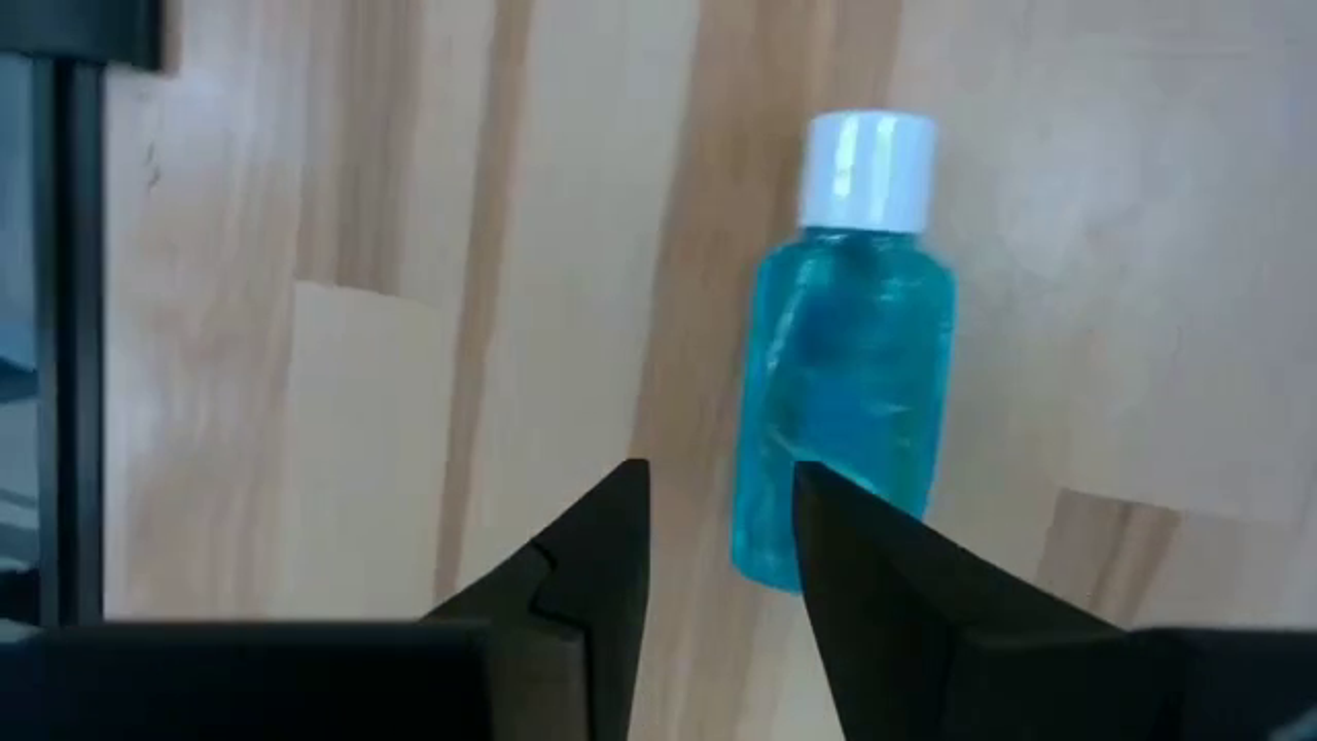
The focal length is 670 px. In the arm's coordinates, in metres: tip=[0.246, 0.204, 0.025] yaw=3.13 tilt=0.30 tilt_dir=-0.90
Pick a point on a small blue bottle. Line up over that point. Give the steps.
Small blue bottle: pixel (848, 375)
Where the gripper would land: (734, 449)
Error right in the image ≈ 0.021 m
Error up in the image ≈ 0.017 m
Image right, in the arm's axes = (cos(yaw), sin(yaw)) = (cos(3.13), sin(3.13)) = (-1.000, 0.012)
Image up, in the arm's axes = (-sin(yaw), cos(yaw)) = (-0.012, -1.000)
Move = error right · image right + error up · image up = 0.021 · (-1.000, 0.012) + 0.017 · (-0.012, -1.000) = (-0.021, -0.017) m
Target = tip + move = (0.246, 0.204) + (-0.021, -0.017) = (0.225, 0.187) m
Distance to move = √((-0.021)² + (-0.017)²) = 0.027 m
Already lined up (within 0.02 m)? 0.027 ≥ 0.02, so no
